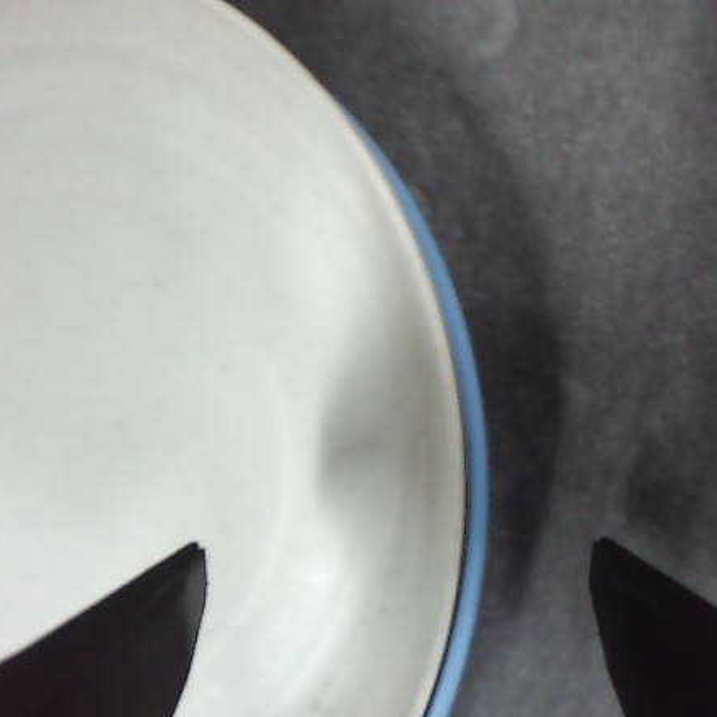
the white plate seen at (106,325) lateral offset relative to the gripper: left by 71 mm
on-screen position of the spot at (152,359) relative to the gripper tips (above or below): above
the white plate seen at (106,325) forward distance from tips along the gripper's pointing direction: 68 mm
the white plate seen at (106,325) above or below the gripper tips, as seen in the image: above
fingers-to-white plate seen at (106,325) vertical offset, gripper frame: up by 22 mm
